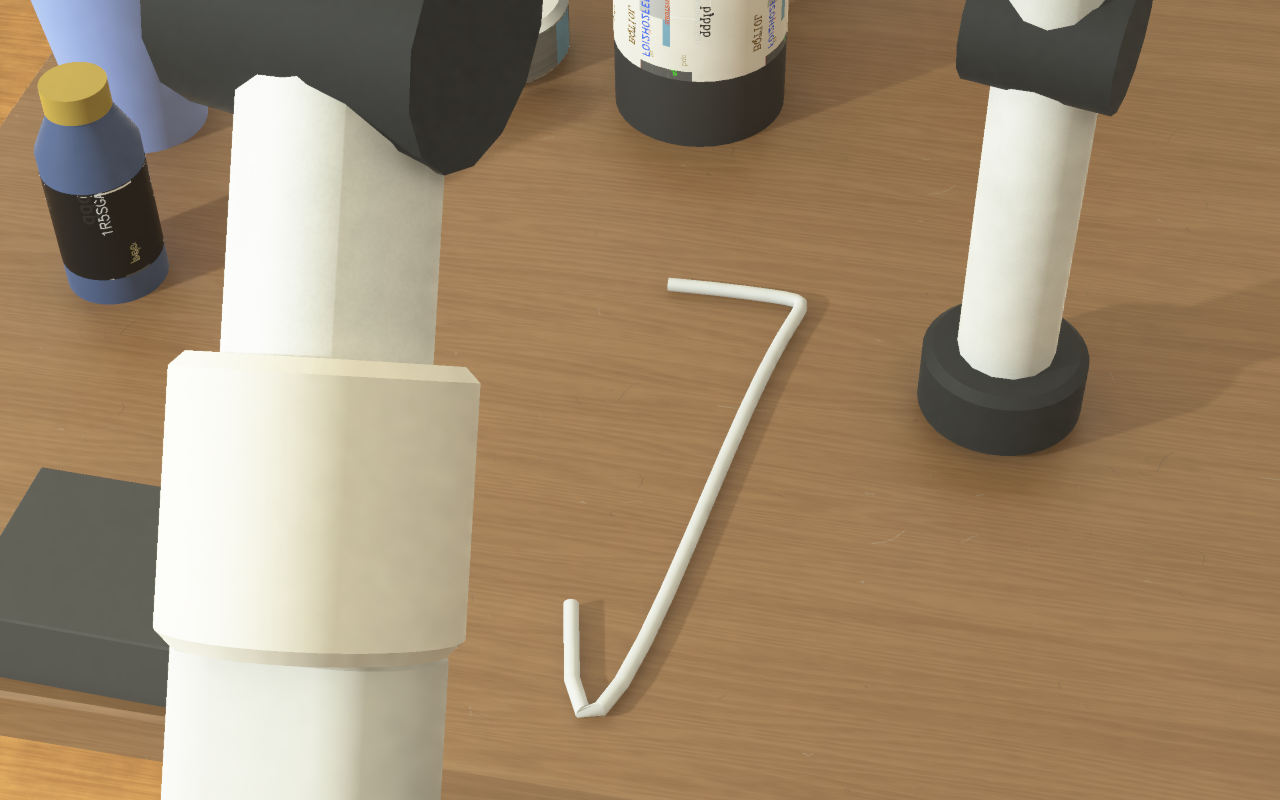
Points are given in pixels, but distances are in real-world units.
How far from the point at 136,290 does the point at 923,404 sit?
0.368 m

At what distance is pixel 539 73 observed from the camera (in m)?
1.085

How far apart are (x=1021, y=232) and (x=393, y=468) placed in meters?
0.487

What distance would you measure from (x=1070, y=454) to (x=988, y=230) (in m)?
0.119

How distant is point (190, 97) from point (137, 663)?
0.414 meters

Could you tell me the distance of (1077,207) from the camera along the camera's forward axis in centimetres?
82.1

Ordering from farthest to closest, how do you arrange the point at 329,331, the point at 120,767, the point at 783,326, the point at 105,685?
the point at 120,767 > the point at 783,326 > the point at 105,685 > the point at 329,331

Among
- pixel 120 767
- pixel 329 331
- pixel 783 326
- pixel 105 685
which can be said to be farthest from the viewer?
pixel 120 767

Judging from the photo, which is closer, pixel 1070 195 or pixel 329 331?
pixel 329 331

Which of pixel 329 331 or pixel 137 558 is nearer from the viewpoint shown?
pixel 329 331

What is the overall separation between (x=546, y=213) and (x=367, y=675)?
0.644 metres

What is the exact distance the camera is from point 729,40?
1.007 m

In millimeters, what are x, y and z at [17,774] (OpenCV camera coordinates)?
(-578, 348, 1925)

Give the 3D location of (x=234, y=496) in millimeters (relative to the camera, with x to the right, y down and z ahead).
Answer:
(-74, 18, 378)

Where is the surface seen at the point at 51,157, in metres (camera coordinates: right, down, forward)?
(-0.260, -0.107, 0.916)

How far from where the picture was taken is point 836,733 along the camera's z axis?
787mm

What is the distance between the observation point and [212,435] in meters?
0.381

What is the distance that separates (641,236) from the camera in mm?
1000

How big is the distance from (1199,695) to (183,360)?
521mm

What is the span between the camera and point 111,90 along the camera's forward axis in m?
1.017

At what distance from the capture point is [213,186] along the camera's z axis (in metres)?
1.031

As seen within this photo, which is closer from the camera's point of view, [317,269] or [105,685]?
[317,269]

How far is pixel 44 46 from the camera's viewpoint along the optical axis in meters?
2.773
